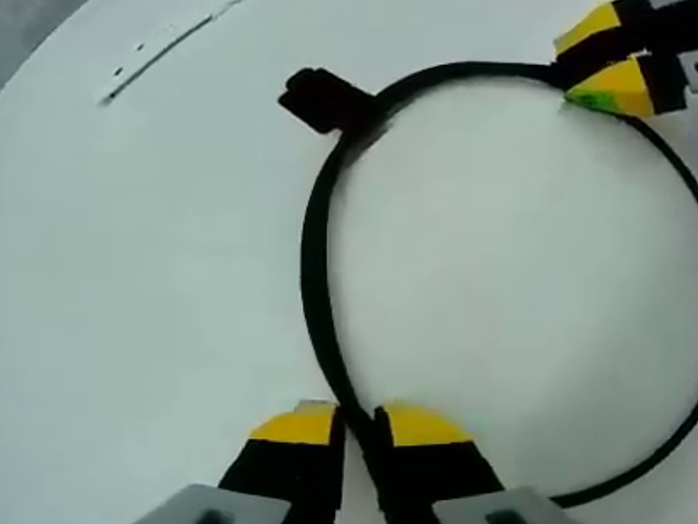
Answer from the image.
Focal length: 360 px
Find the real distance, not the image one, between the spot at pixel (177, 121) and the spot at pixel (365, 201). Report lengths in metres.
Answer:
0.145
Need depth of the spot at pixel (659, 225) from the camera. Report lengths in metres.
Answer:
0.123
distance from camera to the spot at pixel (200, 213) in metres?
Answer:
0.173
